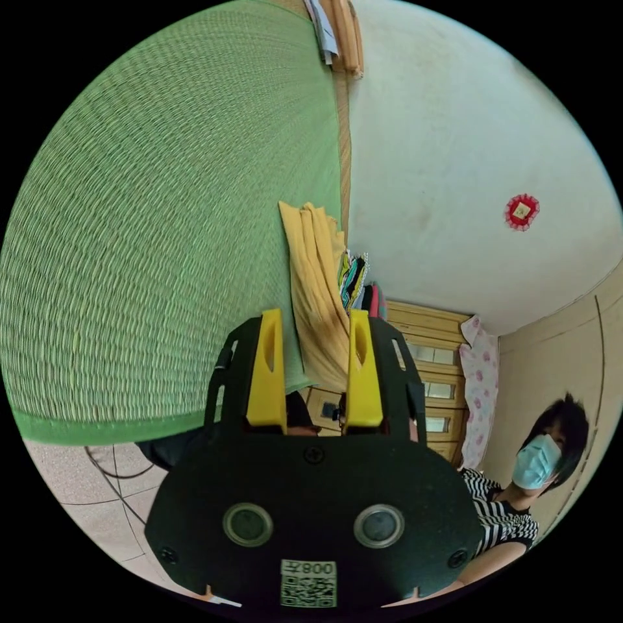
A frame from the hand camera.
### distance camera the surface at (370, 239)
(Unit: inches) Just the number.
48.5

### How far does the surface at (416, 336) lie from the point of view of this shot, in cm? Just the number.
187.7

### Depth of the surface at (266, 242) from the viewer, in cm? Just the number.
21.5

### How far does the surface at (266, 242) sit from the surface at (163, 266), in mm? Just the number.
144

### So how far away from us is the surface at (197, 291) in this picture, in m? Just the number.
0.123

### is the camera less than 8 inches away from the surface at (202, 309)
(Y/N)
Y

